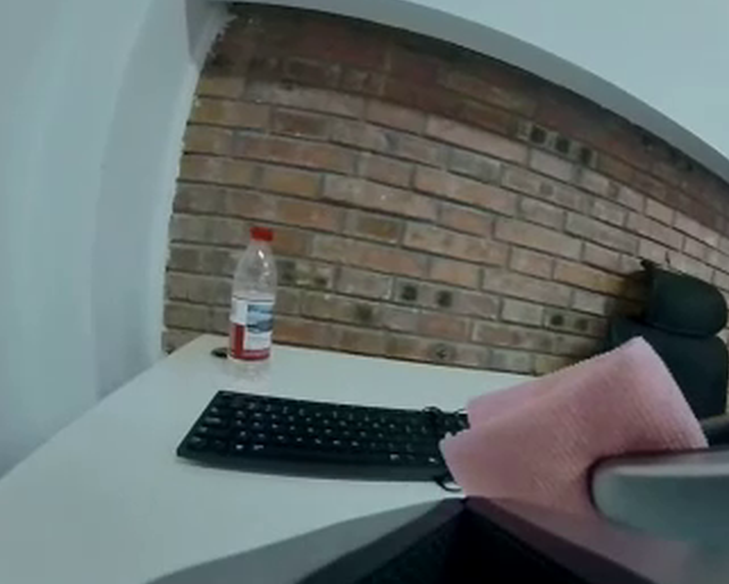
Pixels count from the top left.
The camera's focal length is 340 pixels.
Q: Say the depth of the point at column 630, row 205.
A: about 70.3 cm
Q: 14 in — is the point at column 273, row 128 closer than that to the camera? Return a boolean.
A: false
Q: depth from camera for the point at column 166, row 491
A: about 26.6 cm
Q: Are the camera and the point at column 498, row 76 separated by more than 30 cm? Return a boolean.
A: true
